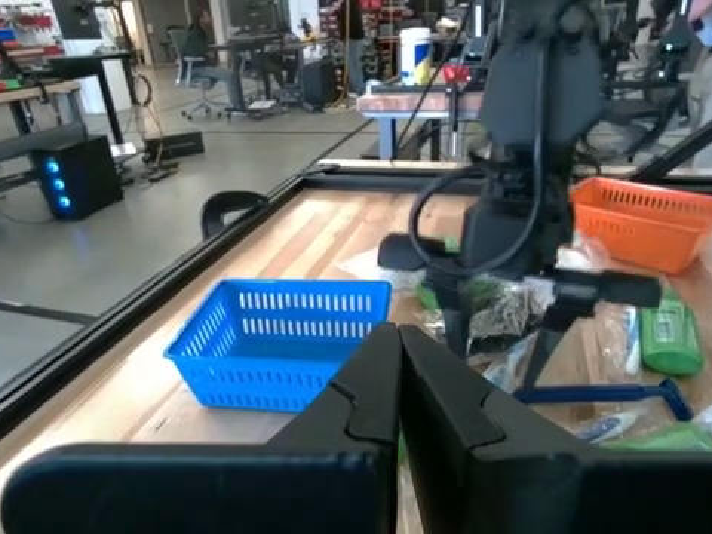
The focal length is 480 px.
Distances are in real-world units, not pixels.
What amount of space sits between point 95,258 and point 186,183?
1283 millimetres

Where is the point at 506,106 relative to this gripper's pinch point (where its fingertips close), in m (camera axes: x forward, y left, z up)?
(0.155, -0.073, 0.109)

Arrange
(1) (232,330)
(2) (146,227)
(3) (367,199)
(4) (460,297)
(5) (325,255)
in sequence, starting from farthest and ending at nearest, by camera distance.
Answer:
1. (2) (146,227)
2. (3) (367,199)
3. (5) (325,255)
4. (1) (232,330)
5. (4) (460,297)

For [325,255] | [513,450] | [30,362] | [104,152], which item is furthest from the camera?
[104,152]

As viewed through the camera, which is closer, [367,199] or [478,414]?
[478,414]

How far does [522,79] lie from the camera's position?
0.854 ft

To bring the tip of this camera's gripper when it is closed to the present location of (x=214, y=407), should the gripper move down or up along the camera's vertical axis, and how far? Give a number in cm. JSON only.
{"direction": "down", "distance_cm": 8.7}

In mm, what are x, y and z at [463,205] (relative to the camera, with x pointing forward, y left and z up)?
(712, -158, 91)

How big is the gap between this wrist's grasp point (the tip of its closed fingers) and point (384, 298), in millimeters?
294

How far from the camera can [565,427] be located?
12.70 inches

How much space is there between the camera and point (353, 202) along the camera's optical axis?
76.0cm

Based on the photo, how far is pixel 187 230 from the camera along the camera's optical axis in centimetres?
292.0

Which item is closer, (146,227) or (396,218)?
(396,218)

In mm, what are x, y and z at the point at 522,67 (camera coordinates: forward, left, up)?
(260, -90, 108)

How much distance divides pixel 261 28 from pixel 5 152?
9.084 feet

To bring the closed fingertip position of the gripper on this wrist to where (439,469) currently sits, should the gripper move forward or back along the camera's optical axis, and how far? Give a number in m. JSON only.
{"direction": "back", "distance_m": 0.039}

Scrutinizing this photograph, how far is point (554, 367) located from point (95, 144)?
141.02 inches

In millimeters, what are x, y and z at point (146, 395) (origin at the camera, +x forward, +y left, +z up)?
(382, 168, -103)

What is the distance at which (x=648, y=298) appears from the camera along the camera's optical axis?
0.939ft

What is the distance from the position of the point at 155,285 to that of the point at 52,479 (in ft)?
1.719

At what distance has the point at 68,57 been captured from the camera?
11.380 feet

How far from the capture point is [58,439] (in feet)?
1.129

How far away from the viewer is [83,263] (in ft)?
8.505

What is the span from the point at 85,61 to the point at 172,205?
4.164 ft

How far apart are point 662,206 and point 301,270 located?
16.84 inches

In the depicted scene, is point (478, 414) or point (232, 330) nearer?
point (478, 414)

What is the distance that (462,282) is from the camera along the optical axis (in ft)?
1.123
